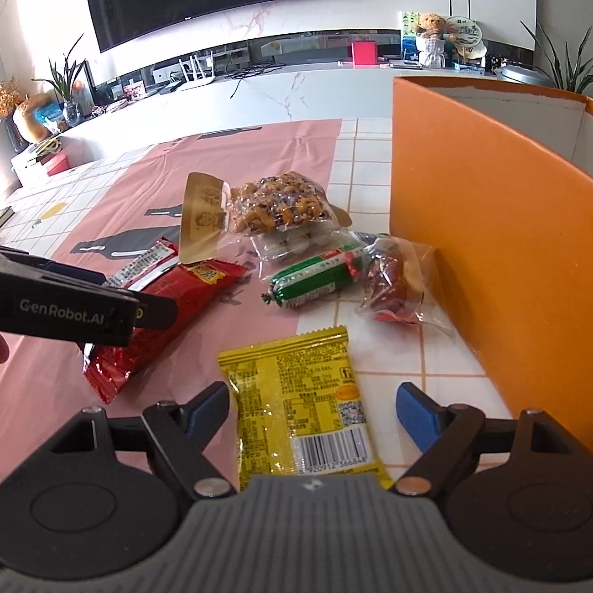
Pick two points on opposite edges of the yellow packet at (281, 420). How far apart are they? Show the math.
Actual span: about 5.8 cm
Edges: (237, 429), (362, 404)
Apparent span = sqrt((362 - 237)^2 + (429 - 404)^2) = 127 px
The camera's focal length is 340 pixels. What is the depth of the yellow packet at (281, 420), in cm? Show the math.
Distance from the camera = focal length * actual span / apparent span = 340 * 5.8 / 127 = 15.5 cm
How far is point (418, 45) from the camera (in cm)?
123.2
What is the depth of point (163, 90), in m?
1.466
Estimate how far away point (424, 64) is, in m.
1.278
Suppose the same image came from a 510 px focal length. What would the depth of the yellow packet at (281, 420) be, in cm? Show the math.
Distance from the camera = focal length * actual span / apparent span = 510 * 5.8 / 127 = 23.3 cm
